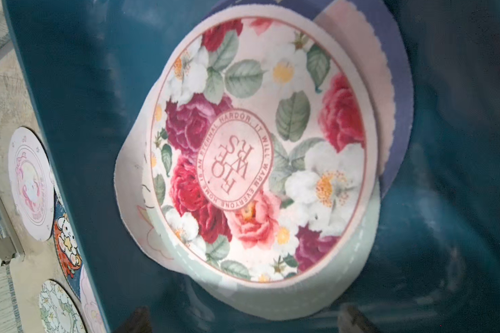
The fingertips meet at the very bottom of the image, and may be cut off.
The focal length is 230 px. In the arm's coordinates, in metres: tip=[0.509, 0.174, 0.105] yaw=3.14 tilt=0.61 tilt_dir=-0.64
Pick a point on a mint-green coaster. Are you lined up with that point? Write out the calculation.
Mint-green coaster: pixel (293, 300)
Going straight down, the gripper lands at: (297, 260)
Offset right in the image ≈ -0.004 m
Offset up in the image ≈ -0.032 m
Image right, in the arm's axes = (cos(yaw), sin(yaw)) = (cos(3.14), sin(3.14)) = (-1.000, 0.002)
Image up, in the arm's axes = (-sin(yaw), cos(yaw)) = (-0.002, -1.000)
Move = offset right · image right + offset up · image up = -0.004 · (-1.000, 0.002) + (-0.032) · (-0.002, -1.000) = (0.004, 0.032) m
New position = tip + move = (0.509, 0.174) + (0.004, 0.032) = (0.513, 0.206) m
Distance to move = √(0.004² + 0.032²) = 0.032 m
Lined up (within 0.02 m)? 0.032 ≥ 0.02, so no
